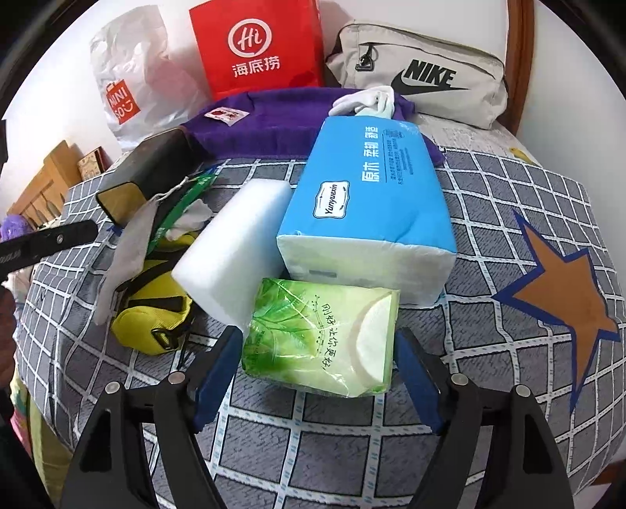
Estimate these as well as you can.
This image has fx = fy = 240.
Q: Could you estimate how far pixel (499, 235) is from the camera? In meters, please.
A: 0.168 meters or so.
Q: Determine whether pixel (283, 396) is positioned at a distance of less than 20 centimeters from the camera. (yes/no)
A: Yes.
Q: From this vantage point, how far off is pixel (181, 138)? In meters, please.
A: Maybe 0.226 meters.
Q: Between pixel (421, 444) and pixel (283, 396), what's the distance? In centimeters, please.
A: About 7.7 centimeters, straight-line.
